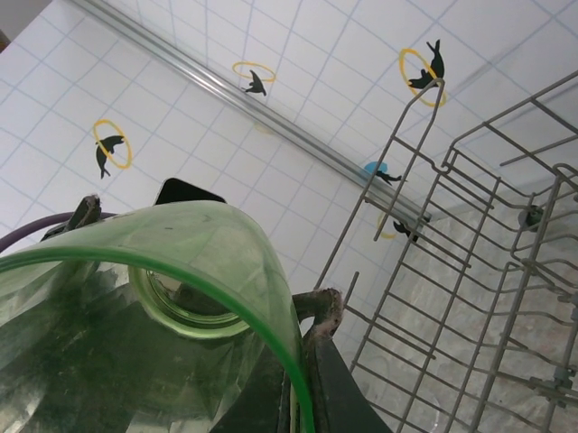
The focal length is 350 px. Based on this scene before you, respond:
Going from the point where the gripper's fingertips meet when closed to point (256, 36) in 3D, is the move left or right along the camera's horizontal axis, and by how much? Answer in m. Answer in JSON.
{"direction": "left", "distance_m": 0.065}

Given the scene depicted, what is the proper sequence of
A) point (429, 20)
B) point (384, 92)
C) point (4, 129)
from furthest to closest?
1. point (4, 129)
2. point (384, 92)
3. point (429, 20)

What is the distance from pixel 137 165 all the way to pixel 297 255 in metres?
0.39

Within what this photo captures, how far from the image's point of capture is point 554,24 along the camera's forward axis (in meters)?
0.36

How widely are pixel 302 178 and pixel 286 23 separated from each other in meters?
0.34

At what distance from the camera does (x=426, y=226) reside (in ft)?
2.57

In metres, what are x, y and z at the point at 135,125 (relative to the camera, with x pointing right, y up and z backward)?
(-0.331, 0.193, -0.742)

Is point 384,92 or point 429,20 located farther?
point 384,92

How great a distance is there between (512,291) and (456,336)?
10.2cm

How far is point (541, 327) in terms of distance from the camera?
39.0 cm

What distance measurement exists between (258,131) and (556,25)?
0.56m

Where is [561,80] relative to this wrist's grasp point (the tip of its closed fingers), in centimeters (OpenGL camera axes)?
(28.7, 18.2, -28.1)

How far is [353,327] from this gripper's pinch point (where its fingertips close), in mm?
724

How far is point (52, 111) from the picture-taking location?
27.90 inches

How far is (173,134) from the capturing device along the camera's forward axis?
0.76 m

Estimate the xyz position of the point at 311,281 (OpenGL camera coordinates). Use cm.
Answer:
(4.1, -14.2, -77.5)

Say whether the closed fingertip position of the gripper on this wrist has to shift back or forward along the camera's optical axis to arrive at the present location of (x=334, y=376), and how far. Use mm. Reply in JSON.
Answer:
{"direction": "back", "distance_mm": 30}

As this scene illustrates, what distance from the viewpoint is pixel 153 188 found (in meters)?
0.73

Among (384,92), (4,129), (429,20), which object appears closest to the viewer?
(429,20)

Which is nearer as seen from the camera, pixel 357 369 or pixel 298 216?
pixel 357 369

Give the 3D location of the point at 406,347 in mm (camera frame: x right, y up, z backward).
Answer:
(194, -222, -596)

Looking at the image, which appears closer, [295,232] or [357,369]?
[357,369]

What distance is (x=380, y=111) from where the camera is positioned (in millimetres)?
611

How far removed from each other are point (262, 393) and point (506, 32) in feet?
1.55

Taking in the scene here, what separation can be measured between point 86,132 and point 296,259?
0.51 m

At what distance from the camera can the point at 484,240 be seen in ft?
1.86

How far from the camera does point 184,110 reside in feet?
2.53
